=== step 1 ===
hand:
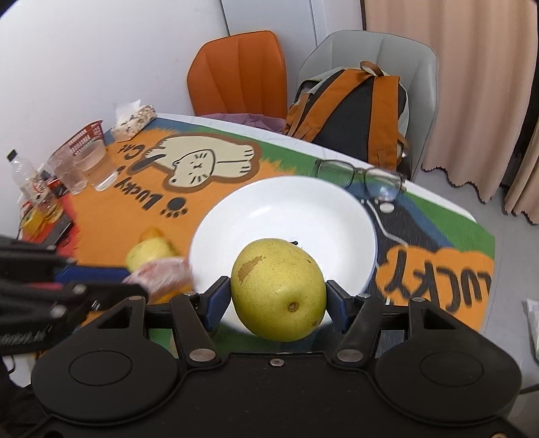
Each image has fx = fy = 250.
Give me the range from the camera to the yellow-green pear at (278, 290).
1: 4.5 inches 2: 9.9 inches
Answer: 1
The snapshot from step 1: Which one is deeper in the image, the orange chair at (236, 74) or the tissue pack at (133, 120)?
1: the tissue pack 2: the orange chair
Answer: 2
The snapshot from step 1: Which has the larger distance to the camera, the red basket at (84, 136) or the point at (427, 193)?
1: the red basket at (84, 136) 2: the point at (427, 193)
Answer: 1
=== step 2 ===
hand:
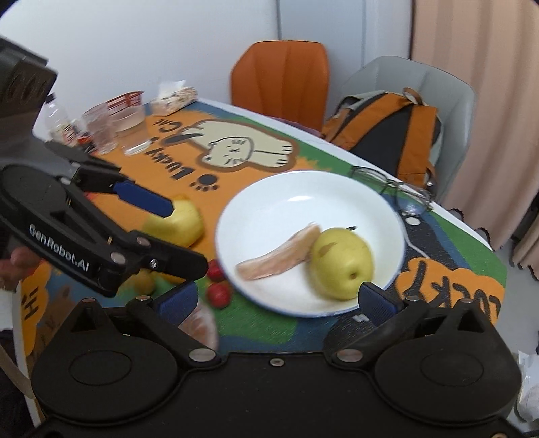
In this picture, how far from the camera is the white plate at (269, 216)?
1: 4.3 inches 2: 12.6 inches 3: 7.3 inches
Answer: 2
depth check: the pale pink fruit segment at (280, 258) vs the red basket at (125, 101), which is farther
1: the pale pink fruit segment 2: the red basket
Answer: 2
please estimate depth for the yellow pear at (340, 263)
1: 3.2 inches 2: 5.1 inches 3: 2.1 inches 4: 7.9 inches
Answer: 4
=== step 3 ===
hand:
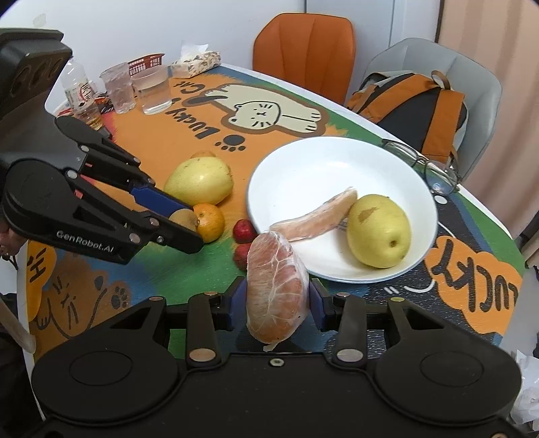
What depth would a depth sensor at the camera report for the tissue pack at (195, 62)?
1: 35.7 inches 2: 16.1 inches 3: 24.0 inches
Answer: 3
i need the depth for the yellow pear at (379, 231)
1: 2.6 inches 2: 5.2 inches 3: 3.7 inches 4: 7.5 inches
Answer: 4
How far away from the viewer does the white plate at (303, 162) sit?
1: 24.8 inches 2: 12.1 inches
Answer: 2
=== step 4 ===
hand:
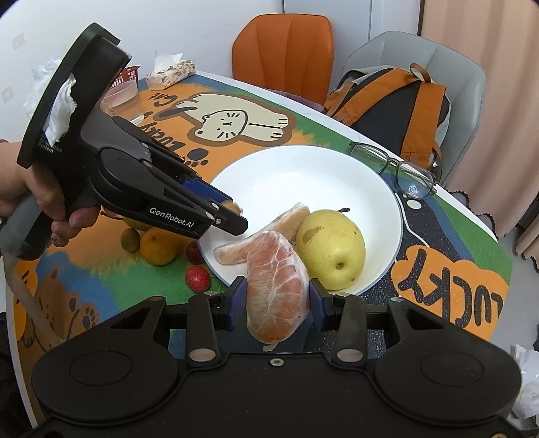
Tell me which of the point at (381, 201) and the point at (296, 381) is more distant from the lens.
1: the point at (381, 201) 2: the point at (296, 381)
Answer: 1
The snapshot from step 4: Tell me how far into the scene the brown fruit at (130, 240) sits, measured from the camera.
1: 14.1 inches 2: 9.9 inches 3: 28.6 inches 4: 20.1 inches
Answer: 2
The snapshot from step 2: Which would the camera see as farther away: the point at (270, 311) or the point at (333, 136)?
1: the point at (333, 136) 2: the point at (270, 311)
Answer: 1
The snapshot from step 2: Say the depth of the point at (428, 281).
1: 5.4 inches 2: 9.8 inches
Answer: 2
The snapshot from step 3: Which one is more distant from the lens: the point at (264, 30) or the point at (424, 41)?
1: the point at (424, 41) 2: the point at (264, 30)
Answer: 2
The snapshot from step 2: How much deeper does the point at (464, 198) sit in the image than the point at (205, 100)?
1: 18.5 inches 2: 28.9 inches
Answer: 1
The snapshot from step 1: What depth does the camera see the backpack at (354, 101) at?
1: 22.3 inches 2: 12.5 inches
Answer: 1
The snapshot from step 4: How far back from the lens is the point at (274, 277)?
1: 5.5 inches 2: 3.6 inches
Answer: 1
